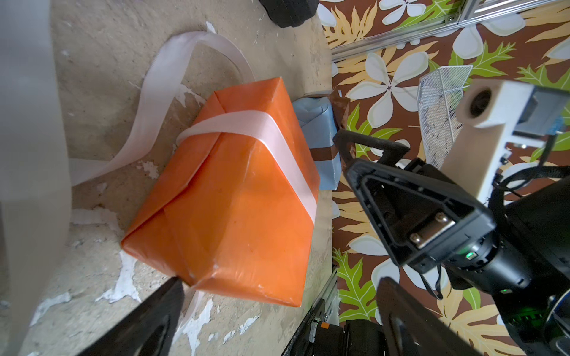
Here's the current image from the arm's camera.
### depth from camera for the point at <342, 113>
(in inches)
about 11.6 inches

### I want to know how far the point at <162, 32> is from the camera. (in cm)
about 14.8 centimeters

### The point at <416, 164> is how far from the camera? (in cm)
about 21.9 centimeters

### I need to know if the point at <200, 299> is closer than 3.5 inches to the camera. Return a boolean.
false

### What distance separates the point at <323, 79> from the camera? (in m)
about 0.589 meters

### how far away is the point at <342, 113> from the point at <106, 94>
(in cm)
about 26.4 centimeters

